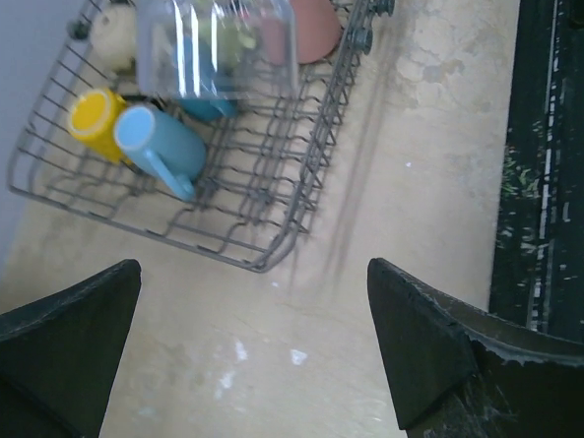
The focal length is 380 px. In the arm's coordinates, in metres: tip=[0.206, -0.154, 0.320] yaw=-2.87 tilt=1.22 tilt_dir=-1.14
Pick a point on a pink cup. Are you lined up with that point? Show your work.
Pink cup: at (318, 24)
Where the gripper would land if lowered vertically: (373, 317)
Offset right in the picture ≈ -0.025 m
Offset up in the picture ≈ 0.344 m
Picture right, in the arm's axes = (cos(yaw), sin(yaw)) = (cos(-2.87), sin(-2.87)) = (-0.963, -0.268)
Picture up, in the arm's axes = (-sin(yaw), cos(yaw)) = (0.268, -0.963)
Move = offset right · picture right + offset up · picture up = -0.025 · (-0.963, -0.268) + 0.344 · (0.268, -0.963) = (0.116, -0.325) m
New position = tip + move = (0.206, -0.154) + (0.116, -0.325) = (0.322, -0.479) m
Length of the move = √(0.116² + (-0.325)²) = 0.345 m
Lined up (within 0.02 m)? 0.345 ≥ 0.02, so no
